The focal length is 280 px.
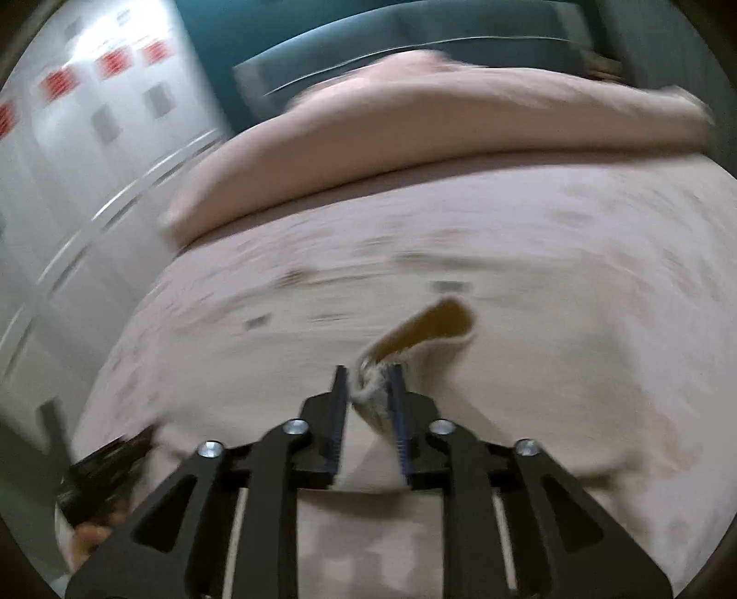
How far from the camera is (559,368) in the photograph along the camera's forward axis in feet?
0.59

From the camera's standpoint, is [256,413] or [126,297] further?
[126,297]

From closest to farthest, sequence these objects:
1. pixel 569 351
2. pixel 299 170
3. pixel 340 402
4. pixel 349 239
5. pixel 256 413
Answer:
pixel 340 402 → pixel 569 351 → pixel 256 413 → pixel 349 239 → pixel 299 170

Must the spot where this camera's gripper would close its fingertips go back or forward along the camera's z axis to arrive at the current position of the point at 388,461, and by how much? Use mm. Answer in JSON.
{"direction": "forward", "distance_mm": 41}

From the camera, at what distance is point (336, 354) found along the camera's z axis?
27.0 centimetres

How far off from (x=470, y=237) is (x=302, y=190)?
14.62 inches

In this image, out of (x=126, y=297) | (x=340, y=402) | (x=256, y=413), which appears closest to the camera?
(x=340, y=402)

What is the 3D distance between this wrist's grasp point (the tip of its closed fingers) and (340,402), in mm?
37

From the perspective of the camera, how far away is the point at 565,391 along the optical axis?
165 mm

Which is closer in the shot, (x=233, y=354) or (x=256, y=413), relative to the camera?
(x=256, y=413)

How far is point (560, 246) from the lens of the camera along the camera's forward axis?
270mm

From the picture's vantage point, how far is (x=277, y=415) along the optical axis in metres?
0.24

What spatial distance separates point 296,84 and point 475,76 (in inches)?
44.31

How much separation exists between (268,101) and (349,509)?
165.2cm

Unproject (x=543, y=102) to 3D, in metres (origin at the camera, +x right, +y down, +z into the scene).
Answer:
(0.324, -0.365, 0.348)

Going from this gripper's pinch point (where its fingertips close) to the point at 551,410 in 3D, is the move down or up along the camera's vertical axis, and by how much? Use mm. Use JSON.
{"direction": "down", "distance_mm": 43}

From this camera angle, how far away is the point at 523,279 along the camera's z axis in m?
0.26

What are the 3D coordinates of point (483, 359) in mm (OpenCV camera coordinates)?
(93, 48, 213)

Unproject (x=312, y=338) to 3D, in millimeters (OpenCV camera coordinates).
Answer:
(-59, 41, 294)

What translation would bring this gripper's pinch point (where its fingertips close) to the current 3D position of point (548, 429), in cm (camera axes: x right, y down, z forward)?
(12.5, 5.4, 2.3)

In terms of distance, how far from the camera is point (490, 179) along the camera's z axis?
0.42 metres

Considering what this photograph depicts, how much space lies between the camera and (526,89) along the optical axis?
356 millimetres

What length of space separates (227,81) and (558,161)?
1.79m

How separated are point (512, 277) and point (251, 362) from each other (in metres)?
0.30

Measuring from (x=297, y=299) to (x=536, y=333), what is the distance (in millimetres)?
274

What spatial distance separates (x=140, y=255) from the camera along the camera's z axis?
3.192 feet

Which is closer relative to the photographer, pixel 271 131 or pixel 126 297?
pixel 271 131
